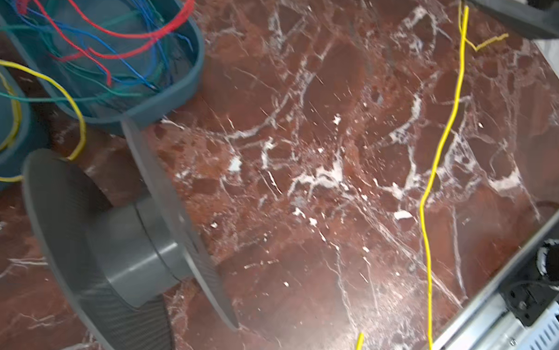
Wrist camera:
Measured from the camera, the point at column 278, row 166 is 42.5cm away.
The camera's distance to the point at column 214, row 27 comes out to 45.9cm.
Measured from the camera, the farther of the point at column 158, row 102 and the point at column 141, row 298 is the point at column 158, row 102.
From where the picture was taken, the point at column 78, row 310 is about 18.2cm away.
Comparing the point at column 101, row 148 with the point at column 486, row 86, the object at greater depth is the point at column 486, row 86.
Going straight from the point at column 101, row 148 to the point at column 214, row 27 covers 21.2cm.
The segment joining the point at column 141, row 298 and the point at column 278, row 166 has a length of 22.7cm.
